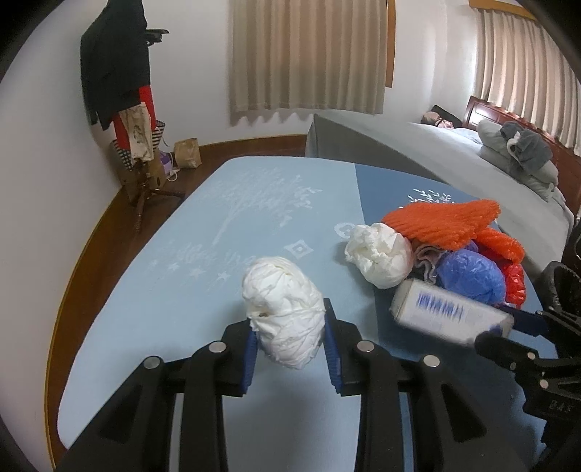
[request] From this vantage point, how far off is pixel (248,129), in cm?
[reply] about 182.5 centimeters
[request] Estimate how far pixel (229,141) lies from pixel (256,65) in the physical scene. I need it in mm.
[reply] about 761 millimeters
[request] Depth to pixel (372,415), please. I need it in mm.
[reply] about 43 millimeters
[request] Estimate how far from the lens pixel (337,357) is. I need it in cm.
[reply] about 7.2 centimeters
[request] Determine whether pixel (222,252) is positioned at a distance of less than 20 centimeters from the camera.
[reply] no
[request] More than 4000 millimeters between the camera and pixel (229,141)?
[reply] no
